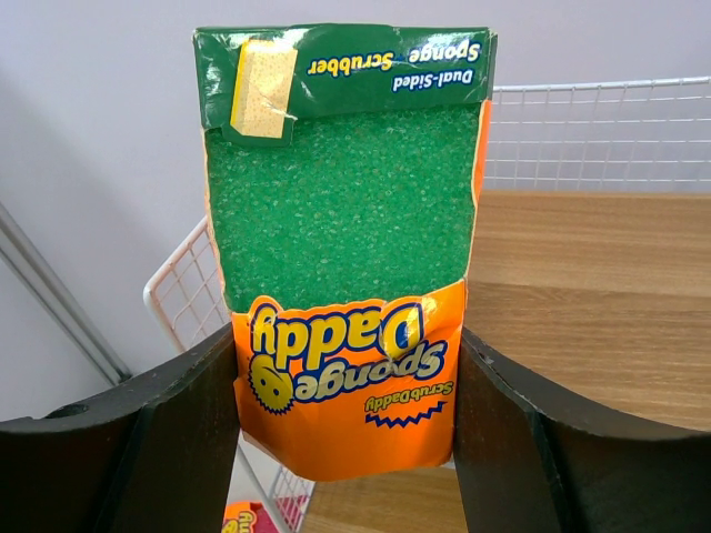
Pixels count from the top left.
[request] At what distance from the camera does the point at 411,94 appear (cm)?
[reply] 10.0 cm
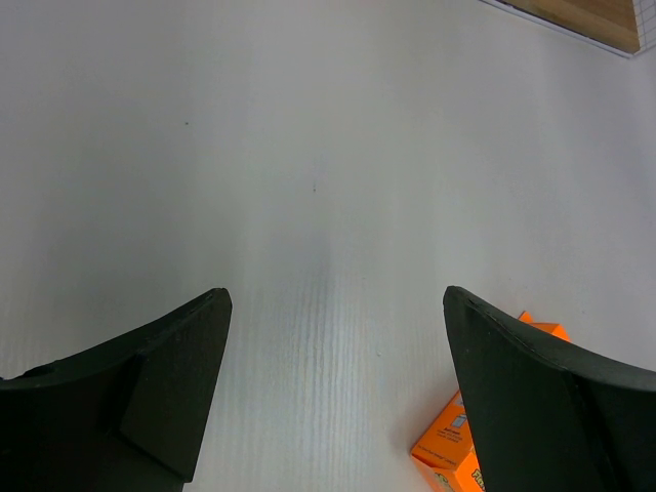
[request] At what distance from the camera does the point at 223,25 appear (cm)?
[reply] 25.1 cm
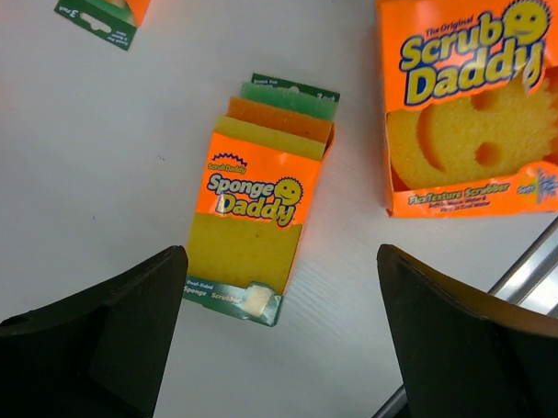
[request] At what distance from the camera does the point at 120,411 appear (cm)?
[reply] 9.3 cm
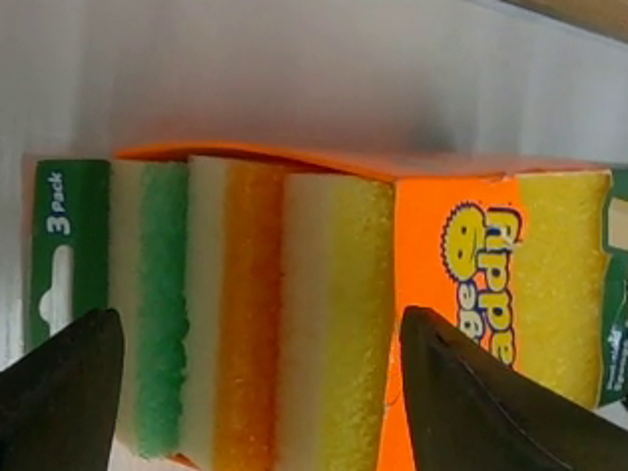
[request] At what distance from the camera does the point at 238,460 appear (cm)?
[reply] 17.0 cm
